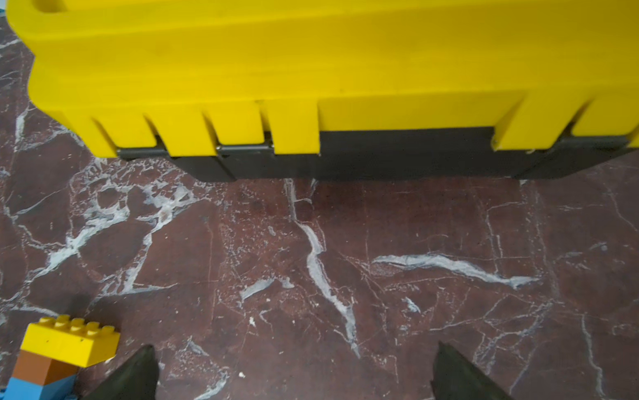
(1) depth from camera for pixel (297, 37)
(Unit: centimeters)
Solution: About 9.8 centimeters.
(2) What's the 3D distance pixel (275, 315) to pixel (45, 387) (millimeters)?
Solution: About 193 millimeters.
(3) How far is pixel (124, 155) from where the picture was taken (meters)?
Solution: About 0.136 meters.
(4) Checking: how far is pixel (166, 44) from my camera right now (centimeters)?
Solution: About 9.9 centimeters.
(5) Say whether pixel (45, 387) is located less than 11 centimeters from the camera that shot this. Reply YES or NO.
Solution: NO.
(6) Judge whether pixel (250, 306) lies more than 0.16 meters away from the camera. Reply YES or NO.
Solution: YES.
